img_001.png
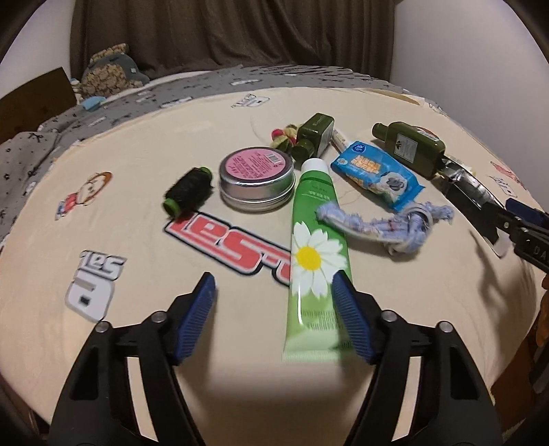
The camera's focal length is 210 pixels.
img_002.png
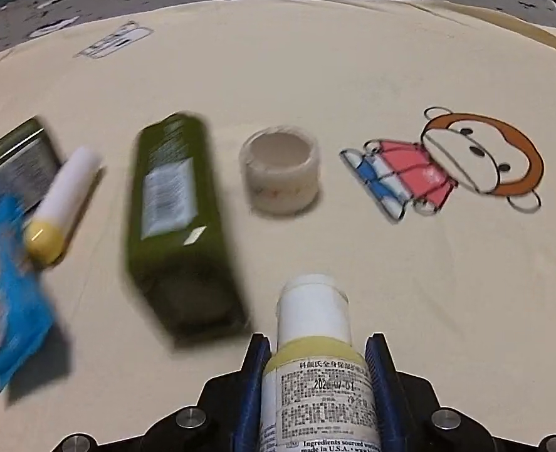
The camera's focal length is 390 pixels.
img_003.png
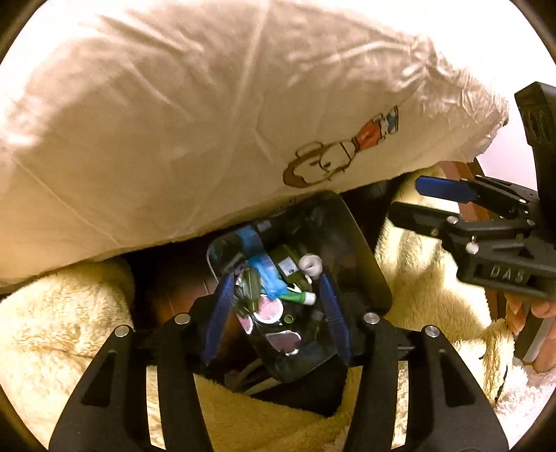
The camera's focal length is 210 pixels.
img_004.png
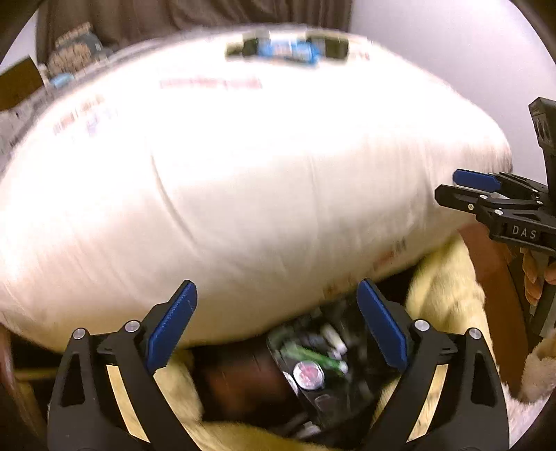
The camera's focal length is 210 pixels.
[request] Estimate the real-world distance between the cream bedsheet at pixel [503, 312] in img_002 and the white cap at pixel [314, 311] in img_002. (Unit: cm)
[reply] About 7.9 centimeters
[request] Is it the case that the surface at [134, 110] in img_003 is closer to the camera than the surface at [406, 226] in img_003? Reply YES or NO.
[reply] YES
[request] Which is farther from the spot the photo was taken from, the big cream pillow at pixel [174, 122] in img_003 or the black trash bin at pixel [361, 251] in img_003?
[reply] The black trash bin
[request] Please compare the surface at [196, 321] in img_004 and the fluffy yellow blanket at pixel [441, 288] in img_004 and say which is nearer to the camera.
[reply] The surface at [196, 321] in img_004
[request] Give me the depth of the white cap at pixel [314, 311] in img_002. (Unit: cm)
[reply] About 10.7 centimeters
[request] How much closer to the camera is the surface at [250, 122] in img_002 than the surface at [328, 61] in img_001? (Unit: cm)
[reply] 101.5 centimeters
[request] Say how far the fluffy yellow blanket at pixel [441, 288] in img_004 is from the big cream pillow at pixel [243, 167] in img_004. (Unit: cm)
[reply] About 48.4 centimeters
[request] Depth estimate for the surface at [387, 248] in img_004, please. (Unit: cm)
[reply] About 20.9 centimeters
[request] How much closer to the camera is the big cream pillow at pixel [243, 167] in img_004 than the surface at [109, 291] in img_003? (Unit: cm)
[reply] 7.6 centimeters
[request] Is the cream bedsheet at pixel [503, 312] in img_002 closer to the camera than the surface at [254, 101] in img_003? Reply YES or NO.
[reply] NO
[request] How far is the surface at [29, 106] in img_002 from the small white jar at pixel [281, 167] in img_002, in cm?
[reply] About 26.3 centimeters
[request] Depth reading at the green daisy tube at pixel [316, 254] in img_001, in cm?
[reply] About 13.3 centimeters
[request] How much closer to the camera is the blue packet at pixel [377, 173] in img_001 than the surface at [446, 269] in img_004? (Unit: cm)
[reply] 21.1 centimeters
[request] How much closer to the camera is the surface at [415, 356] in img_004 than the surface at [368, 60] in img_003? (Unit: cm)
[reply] 3.5 centimeters
